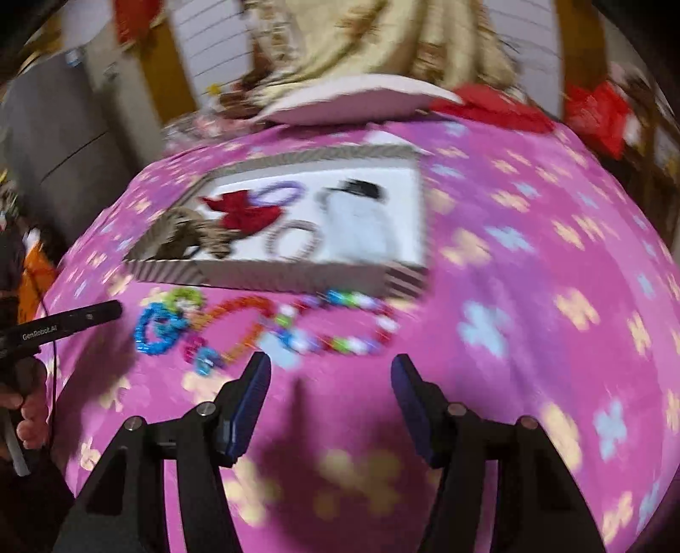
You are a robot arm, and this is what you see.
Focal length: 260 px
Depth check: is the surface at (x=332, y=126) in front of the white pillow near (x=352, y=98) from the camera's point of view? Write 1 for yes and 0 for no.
0

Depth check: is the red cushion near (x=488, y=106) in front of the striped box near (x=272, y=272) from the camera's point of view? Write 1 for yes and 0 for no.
0

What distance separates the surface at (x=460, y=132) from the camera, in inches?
About 14.2 in from the camera.

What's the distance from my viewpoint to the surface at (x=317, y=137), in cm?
48.6 cm.

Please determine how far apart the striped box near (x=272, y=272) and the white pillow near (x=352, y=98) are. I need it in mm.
Estimated: 430 mm.

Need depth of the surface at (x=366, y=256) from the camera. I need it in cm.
It's roughly 16.5 cm from the lens.

